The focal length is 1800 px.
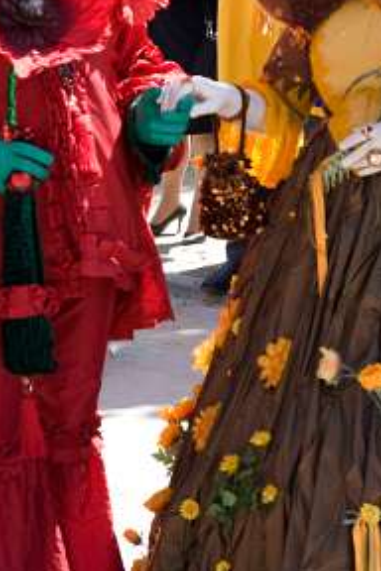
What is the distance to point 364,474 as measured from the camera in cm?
325

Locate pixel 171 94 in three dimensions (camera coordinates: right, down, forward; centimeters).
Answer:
(-4, -35, 332)

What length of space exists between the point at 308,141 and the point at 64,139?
521mm

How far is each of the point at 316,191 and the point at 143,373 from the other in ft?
9.56

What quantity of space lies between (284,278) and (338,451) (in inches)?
14.5

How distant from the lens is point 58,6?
3.26 metres

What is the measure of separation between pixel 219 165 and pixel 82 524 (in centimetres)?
75

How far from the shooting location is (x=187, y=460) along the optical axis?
3.63 m

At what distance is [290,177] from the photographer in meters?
3.55

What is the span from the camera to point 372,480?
3.25m

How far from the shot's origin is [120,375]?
20.5 feet

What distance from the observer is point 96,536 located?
3509 millimetres

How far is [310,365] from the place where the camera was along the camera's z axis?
3369 mm

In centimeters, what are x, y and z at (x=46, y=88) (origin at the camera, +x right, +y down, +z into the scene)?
(-27, -36, 331)

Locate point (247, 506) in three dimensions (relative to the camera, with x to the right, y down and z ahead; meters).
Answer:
(0.11, 0.41, 3.38)

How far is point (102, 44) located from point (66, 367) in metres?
0.62

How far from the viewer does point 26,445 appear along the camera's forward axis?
3.40 metres

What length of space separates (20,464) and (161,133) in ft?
2.21
